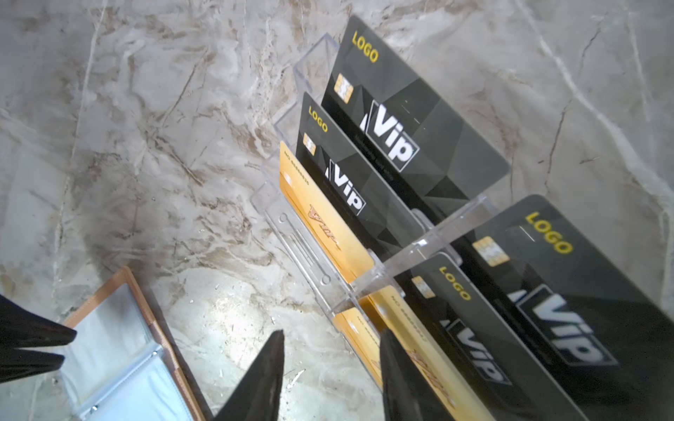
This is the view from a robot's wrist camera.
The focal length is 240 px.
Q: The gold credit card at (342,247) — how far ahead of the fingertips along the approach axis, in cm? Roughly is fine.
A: 5 cm ahead.
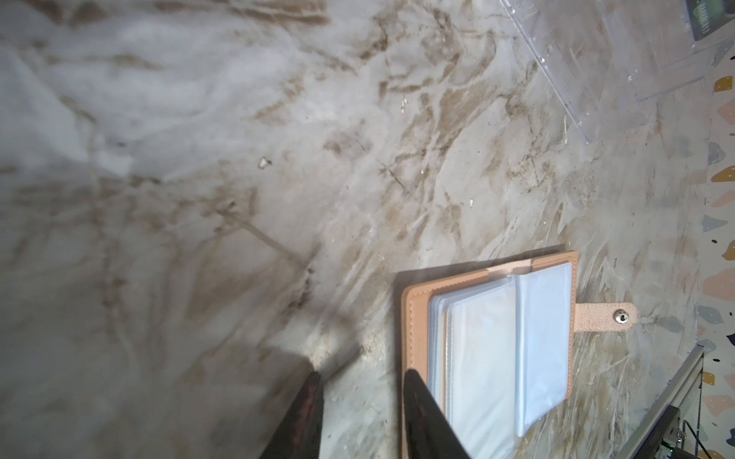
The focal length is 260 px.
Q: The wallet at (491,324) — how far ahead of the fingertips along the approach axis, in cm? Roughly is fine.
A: 3 cm ahead.
